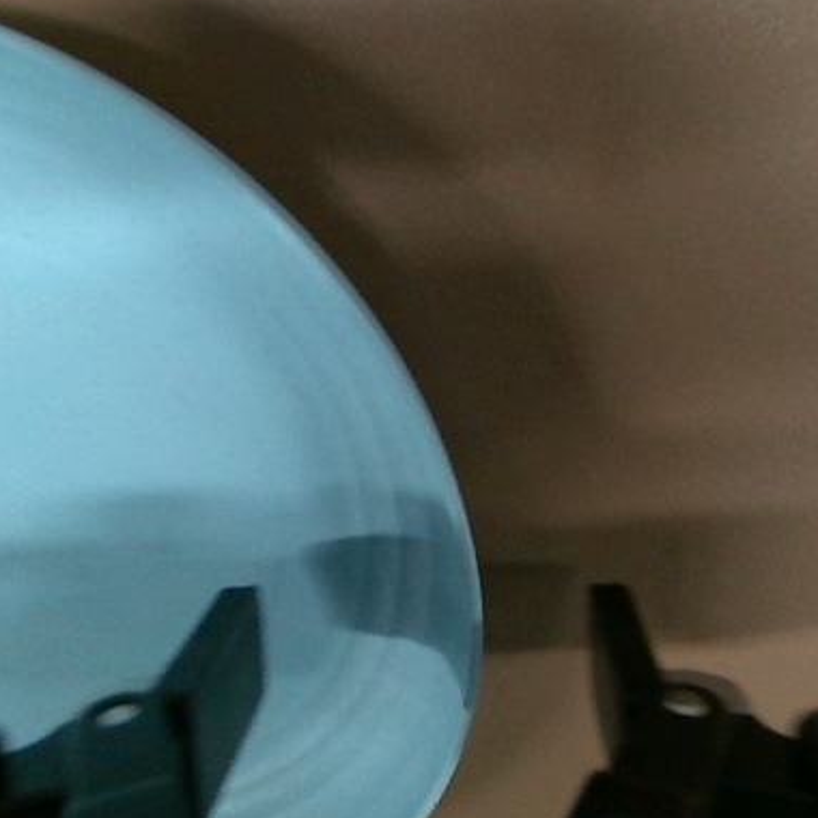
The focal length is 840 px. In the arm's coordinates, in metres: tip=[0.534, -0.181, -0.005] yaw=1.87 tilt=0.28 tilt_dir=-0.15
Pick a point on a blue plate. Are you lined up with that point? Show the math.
Blue plate: pixel (95, 397)
Spot straight below the gripper: (426, 616)
Offset right in the image ≈ -0.060 m
Offset up in the image ≈ 0.046 m
Image right, in the arm's axes = (cos(yaw), sin(yaw)) = (cos(1.87), sin(1.87)) = (-0.295, 0.956)
Image up, in the arm's axes = (-sin(yaw), cos(yaw)) = (-0.956, -0.295)
Move = offset right × image right + offset up × image up = -0.060 × (-0.295, 0.956) + 0.046 × (-0.956, -0.295) = (-0.026, -0.071) m
Goal = tip + move = (0.534, -0.181) + (-0.026, -0.071) = (0.508, -0.252) m
Length of the move = √((-0.026)² + (-0.071)²) = 0.076 m
Lined up (within 0.02 m)? 0.076 ≥ 0.02, so no
